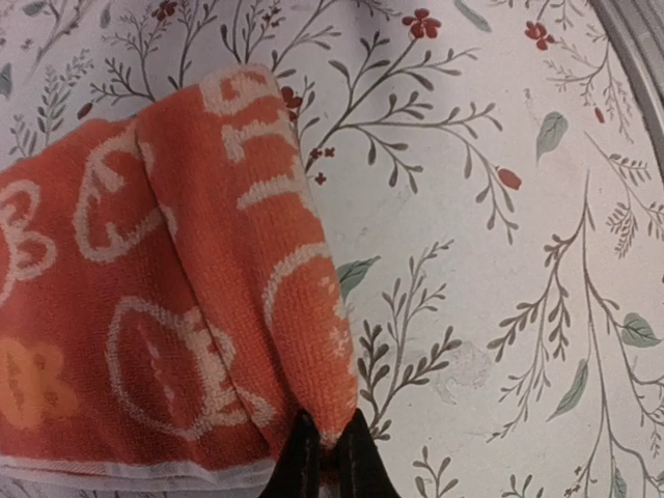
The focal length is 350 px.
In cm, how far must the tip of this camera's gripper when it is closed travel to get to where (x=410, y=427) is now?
3.5

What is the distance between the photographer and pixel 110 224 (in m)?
0.095

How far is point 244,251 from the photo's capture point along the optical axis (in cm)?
8.6

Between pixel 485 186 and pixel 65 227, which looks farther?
pixel 485 186

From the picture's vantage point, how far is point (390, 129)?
0.125 metres

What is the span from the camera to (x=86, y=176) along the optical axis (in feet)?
0.314

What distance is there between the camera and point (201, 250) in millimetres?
89

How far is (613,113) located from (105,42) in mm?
255

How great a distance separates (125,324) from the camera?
98mm

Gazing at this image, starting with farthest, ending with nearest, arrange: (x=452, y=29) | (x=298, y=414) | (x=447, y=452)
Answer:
(x=452, y=29) → (x=447, y=452) → (x=298, y=414)

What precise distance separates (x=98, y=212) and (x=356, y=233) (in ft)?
0.283

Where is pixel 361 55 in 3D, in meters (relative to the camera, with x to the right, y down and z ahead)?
(0.013, -0.076, 0.129)

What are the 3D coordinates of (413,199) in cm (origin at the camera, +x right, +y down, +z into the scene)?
(3.0, -1.6, 12.1)

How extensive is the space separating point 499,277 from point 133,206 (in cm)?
12.4

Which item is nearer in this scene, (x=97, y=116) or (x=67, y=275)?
(x=67, y=275)

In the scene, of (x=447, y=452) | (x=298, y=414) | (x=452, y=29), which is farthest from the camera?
(x=452, y=29)

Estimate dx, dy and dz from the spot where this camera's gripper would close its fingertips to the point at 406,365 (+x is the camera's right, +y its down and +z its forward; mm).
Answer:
(26, -10, 20)

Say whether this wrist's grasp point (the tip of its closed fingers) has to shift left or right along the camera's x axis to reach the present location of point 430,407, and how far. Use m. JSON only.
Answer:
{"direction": "right", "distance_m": 0.035}

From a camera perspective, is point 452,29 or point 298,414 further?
point 452,29

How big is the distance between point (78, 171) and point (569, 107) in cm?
19.9

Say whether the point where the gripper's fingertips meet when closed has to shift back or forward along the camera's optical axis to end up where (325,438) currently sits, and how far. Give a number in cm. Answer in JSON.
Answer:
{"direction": "back", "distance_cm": 1.7}

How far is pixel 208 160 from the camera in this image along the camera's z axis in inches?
3.47

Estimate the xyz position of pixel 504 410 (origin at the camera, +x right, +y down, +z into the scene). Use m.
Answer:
(0.065, 0.062, 0.111)

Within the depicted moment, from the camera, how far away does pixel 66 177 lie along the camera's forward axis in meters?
0.097

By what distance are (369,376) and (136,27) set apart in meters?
0.186

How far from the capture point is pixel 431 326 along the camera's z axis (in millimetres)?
116

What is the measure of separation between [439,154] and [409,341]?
0.068m
